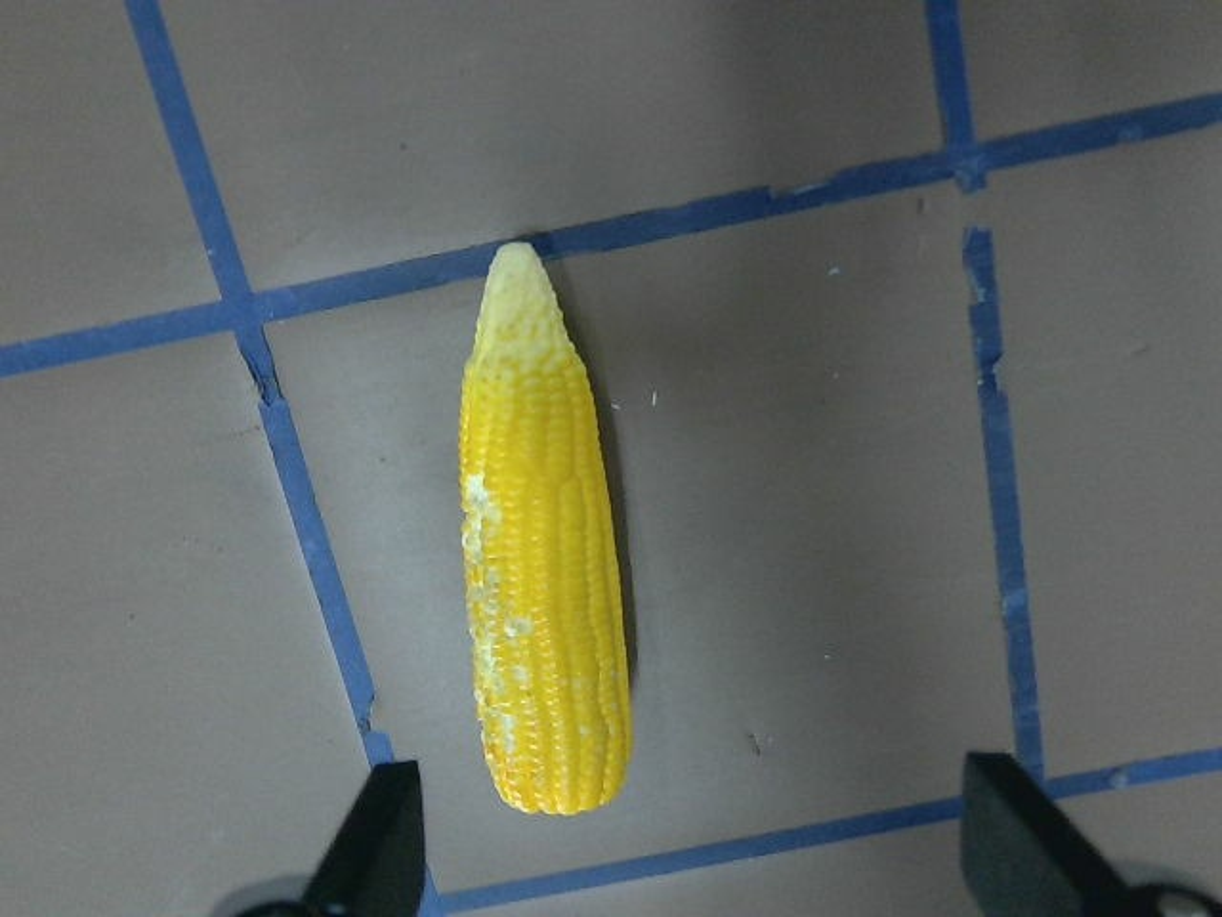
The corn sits twenty-seven centimetres from the camera.
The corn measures five centimetres across.
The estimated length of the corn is eighteen centimetres.
